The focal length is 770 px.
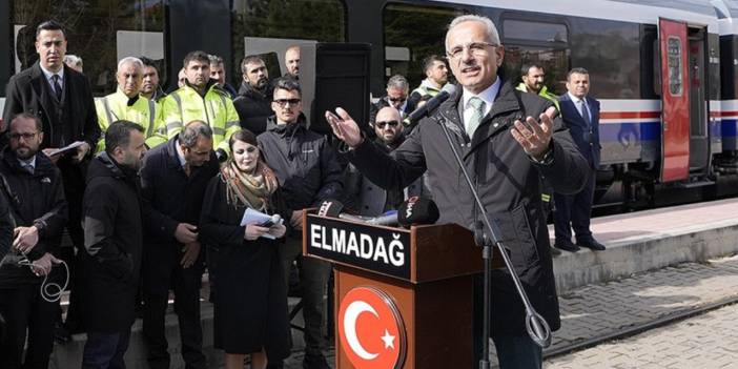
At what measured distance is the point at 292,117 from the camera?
192 inches

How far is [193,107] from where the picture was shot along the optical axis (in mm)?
5230

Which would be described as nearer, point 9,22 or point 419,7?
point 9,22

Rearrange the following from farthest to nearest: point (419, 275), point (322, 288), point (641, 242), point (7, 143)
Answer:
point (641, 242) → point (322, 288) → point (7, 143) → point (419, 275)

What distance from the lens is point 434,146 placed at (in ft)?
9.09

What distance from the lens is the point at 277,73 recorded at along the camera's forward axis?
22.9 feet

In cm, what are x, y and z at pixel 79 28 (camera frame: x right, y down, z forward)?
(-222, -119, 589)

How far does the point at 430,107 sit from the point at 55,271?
8.86 feet

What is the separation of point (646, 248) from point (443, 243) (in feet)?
19.4

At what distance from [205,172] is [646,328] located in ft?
11.4

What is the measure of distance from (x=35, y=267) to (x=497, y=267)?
2.59 meters

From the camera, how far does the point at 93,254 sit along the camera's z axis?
407 cm

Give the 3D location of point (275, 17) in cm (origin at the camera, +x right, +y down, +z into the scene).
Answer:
(-85, -153, 706)

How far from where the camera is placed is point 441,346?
95.0 inches

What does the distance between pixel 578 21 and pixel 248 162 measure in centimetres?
688

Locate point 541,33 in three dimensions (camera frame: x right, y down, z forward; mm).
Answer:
(2131, -1865, 9484)

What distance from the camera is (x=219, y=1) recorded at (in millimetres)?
6684

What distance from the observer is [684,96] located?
1161 cm

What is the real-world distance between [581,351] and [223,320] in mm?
2554

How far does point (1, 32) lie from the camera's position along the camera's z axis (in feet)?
18.3

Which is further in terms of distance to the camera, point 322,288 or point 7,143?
point 322,288

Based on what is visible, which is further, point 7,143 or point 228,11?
point 228,11

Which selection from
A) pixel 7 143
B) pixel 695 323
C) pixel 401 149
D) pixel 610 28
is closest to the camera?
pixel 401 149
